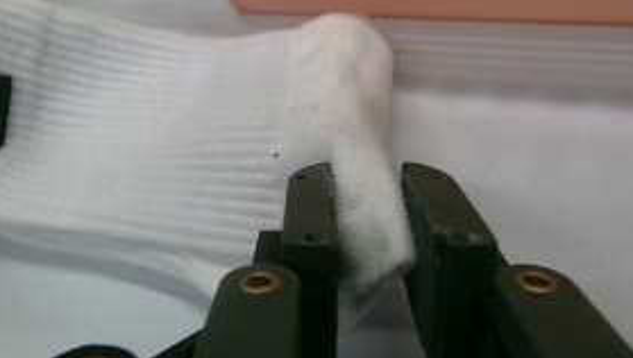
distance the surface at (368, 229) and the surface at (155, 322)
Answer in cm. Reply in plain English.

The distance separating the surface at (368, 229) and the surface at (155, 322) is roughly 6.1 cm.

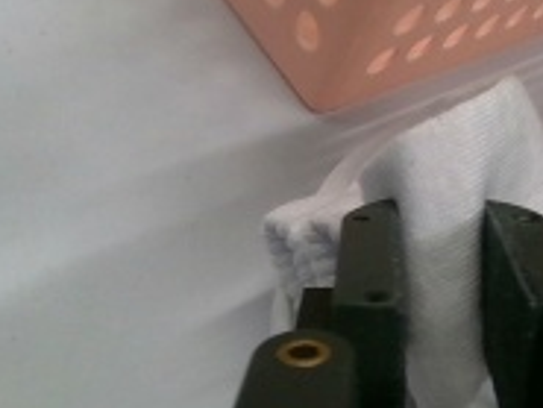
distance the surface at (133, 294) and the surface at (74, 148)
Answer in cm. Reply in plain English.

The distance separating the surface at (133, 294) and the surface at (74, 148) is roughly 3.8 cm.

